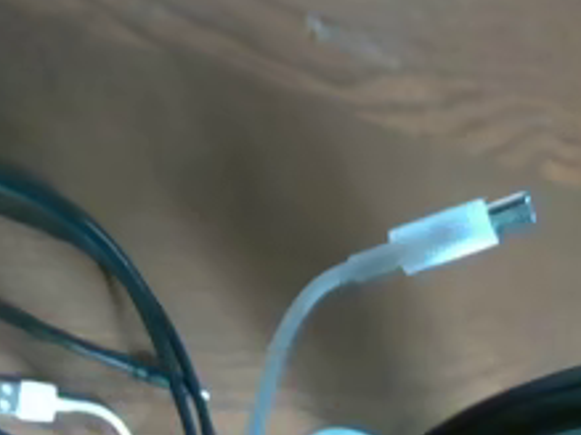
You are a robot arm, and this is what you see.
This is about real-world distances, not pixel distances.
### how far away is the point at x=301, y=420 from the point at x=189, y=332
8.7 centimeters

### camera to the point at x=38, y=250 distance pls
36.0 centimeters

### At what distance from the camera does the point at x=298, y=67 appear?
48.6 centimeters

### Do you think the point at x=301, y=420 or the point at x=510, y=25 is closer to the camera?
the point at x=301, y=420

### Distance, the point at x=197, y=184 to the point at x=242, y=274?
5.0 centimeters

